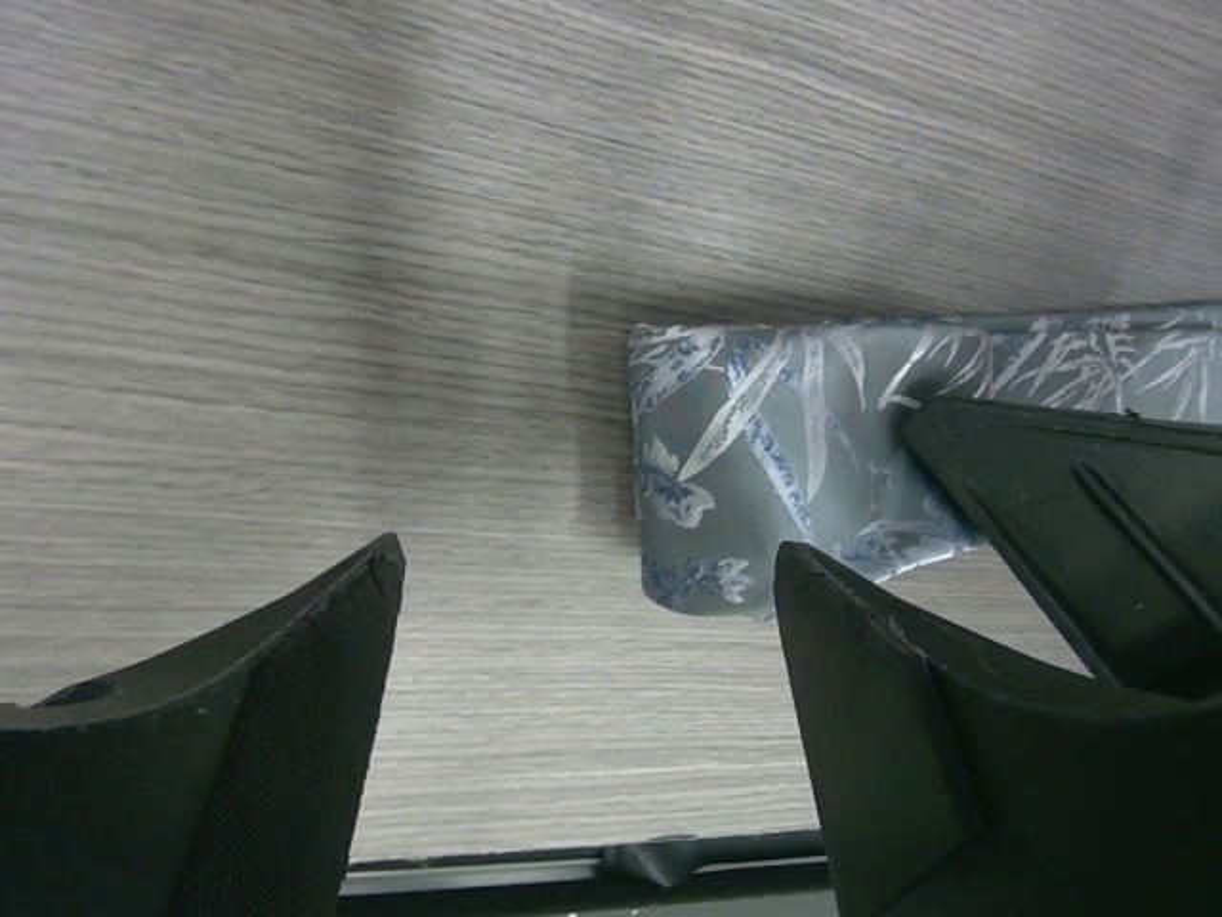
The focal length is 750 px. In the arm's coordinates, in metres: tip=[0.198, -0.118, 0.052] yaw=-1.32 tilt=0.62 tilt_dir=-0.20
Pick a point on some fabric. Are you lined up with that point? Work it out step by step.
Fabric: pixel (766, 428)
Spot straight below the gripper: (547, 485)
Error right in the picture ≈ 0.040 m
Error up in the picture ≈ 0.021 m
Picture right, in the arm's axes = (cos(yaw), sin(yaw)) = (cos(-1.32), sin(-1.32)) = (0.248, -0.969)
Picture up, in the arm's axes = (-sin(yaw), cos(yaw)) = (0.969, 0.248)
Move = error right × picture right + error up × picture up = 0.040 × (0.248, -0.969) + 0.021 × (0.969, 0.248) = (0.030, -0.034) m
New position = tip + move = (0.198, -0.118) + (0.030, -0.034) = (0.228, -0.152) m
Distance to move = √(0.030² + (-0.034)²) = 0.045 m
Lined up (within 0.02 m)? 0.045 ≥ 0.02, so no
